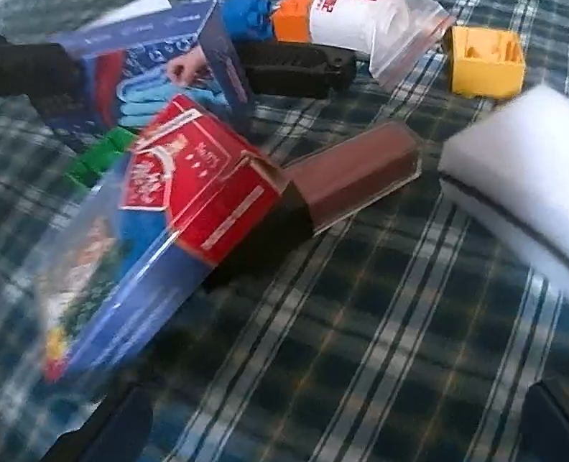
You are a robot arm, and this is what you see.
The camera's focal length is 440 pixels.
Give an estimate of the distance between the red card box near (201, 184) and the spot at pixel (287, 192). -> 36mm
how far past the red card box near (201, 184) is the brown case near (352, 177), depth-wise -> 31mm
How much distance separates the camera from the spot at pixel (42, 327)? -> 122mm
Quick one: depth of the spot at pixel (103, 367)? -> 115mm
